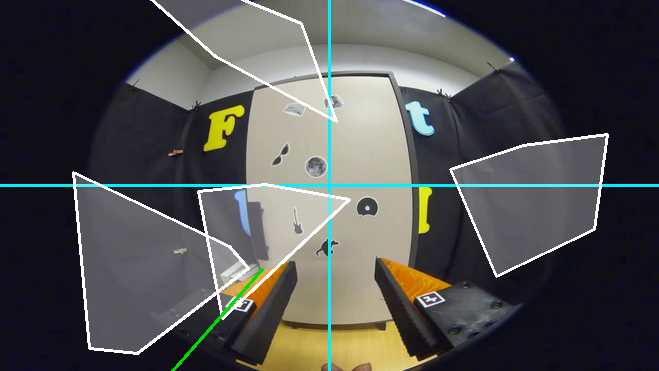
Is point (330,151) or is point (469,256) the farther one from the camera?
point (469,256)
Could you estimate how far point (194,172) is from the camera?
0.737 m
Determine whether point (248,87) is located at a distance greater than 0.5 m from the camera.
yes
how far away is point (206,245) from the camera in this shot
0.759 m
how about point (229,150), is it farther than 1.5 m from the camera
no
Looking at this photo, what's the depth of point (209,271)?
0.740 m
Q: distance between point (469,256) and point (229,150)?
1.638 m
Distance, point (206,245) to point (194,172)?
0.503 m
